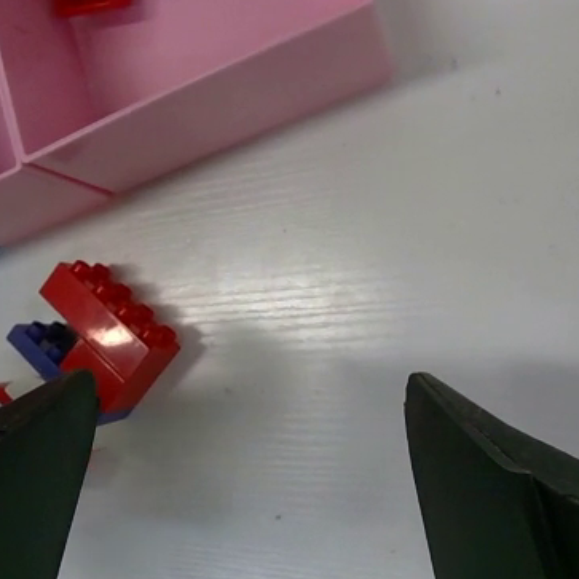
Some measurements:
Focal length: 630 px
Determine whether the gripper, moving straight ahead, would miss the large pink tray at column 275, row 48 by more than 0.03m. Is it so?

No

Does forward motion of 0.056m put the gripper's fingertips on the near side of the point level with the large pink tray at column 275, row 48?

Yes

